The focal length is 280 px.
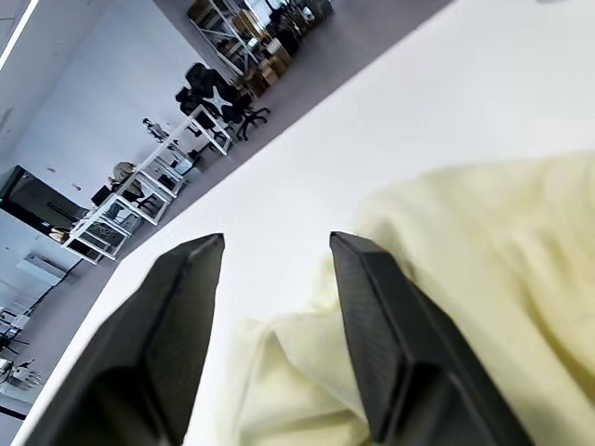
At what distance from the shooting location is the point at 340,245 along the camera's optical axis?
8.7 cm

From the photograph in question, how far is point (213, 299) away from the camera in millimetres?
87

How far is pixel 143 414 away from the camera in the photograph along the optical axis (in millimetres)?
56

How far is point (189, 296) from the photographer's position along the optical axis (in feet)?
0.23

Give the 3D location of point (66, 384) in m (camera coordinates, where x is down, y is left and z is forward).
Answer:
(0.026, 0.040, 0.048)

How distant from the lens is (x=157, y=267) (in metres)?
0.07

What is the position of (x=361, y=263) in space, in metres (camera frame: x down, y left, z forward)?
(0.007, -0.016, 0.070)

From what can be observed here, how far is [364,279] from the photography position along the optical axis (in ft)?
0.22

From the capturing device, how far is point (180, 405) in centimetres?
6.4

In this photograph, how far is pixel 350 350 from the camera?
79mm

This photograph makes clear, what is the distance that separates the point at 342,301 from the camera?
3.42 inches

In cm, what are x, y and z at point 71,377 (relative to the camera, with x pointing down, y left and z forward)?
(2.5, 4.0, 4.9)
